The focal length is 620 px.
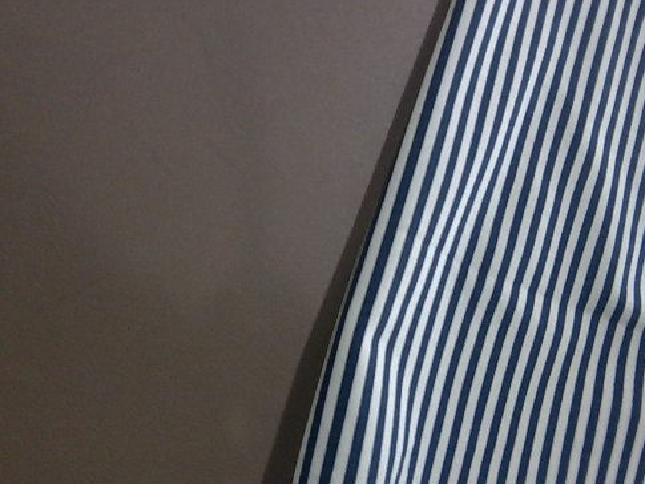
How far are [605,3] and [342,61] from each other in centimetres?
10.3

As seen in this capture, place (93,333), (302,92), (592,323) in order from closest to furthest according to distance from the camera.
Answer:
(93,333), (302,92), (592,323)

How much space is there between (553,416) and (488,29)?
126 millimetres

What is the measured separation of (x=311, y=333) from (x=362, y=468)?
39 mm

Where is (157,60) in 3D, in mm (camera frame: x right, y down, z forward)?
(-45, -50, 170)

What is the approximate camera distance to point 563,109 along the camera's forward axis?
0.210 m

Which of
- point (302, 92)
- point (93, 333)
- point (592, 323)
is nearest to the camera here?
point (93, 333)

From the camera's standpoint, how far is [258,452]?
0.561 feet

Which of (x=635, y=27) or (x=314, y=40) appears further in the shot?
(x=635, y=27)

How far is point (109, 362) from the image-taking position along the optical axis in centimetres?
16.1

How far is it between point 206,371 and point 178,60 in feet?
0.284

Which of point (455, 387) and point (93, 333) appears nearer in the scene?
point (93, 333)

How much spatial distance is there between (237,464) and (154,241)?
65 mm

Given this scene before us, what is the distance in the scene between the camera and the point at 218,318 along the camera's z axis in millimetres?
170

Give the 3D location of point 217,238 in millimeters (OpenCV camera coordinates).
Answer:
(-29, -1, 172)

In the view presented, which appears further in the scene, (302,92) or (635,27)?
(635,27)

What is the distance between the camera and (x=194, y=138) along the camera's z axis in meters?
0.172

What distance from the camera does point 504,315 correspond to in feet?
0.643

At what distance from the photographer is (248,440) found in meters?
0.170

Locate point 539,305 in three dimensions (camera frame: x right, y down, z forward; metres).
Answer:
(0.070, 0.020, 0.201)

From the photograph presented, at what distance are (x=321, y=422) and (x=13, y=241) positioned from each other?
0.309ft

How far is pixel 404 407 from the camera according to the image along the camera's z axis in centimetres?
18.0

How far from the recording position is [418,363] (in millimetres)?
185
